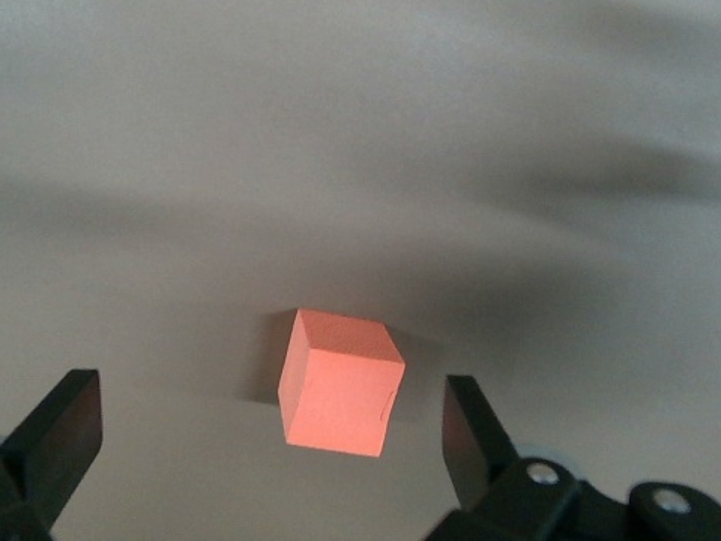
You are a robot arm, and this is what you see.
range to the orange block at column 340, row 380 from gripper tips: 18.2 cm
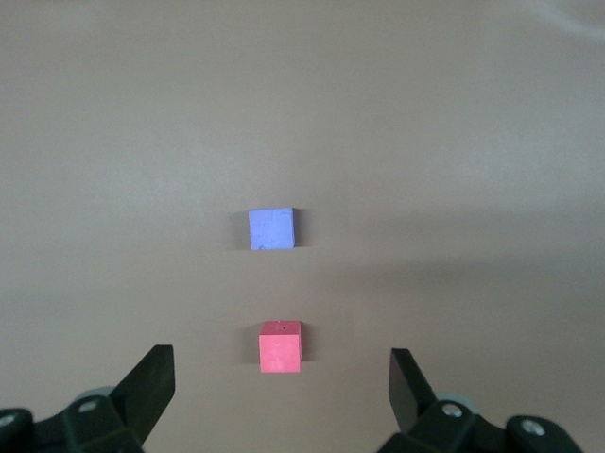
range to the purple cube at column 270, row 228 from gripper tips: 37.0 cm
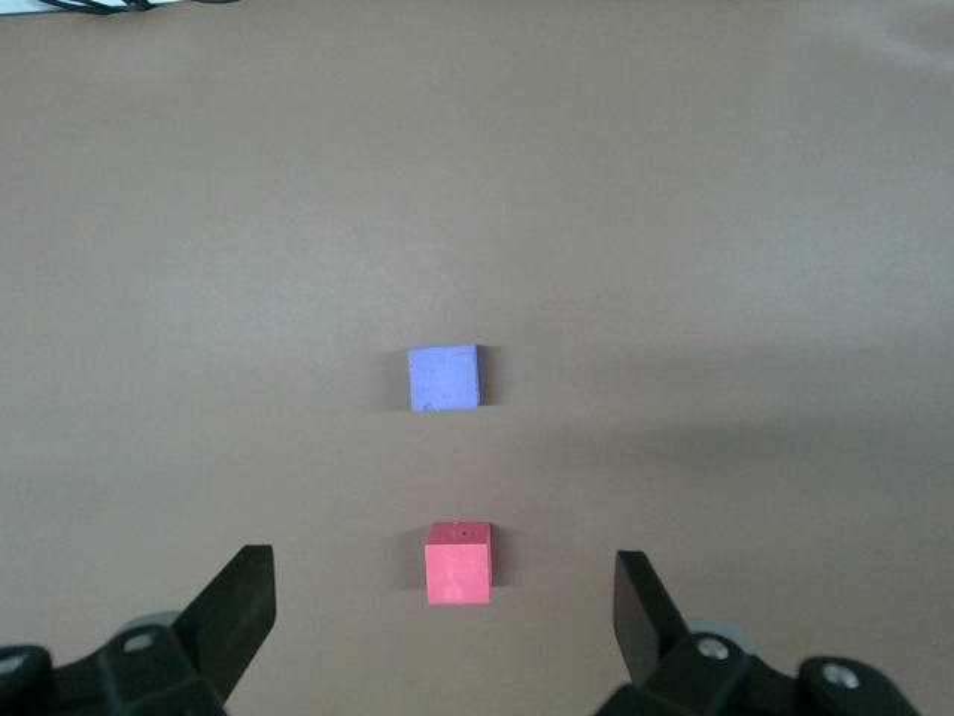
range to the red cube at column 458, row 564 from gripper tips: 40.4 cm
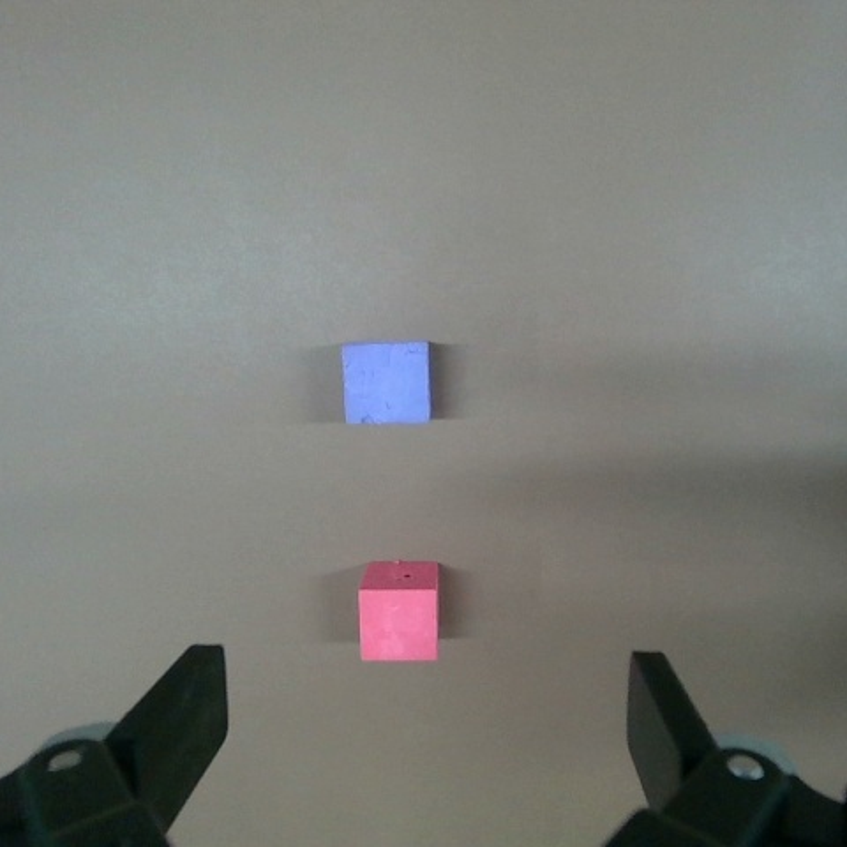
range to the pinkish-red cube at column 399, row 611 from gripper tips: 37.2 cm
